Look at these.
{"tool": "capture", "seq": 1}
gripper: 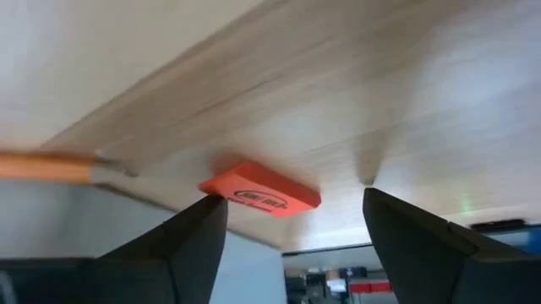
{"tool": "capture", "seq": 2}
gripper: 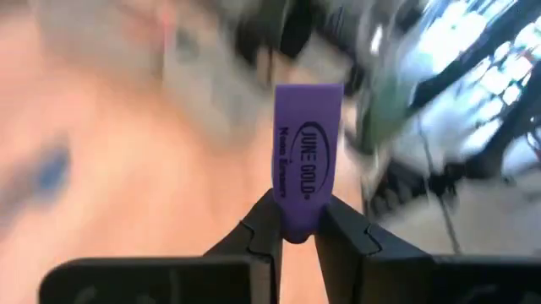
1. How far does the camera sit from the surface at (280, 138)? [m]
0.079 meters
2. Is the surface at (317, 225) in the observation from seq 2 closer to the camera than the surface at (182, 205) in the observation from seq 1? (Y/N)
Y
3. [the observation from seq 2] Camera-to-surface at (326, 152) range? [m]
0.081 meters
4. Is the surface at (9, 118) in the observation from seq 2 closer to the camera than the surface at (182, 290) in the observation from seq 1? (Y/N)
N
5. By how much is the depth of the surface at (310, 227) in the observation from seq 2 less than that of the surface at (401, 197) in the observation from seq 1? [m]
0.027 meters
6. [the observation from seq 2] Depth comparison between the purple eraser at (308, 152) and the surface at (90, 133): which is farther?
the surface at (90, 133)
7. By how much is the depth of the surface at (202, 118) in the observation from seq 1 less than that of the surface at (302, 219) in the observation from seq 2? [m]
0.023 meters
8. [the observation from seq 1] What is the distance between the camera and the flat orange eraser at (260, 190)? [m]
0.088 meters
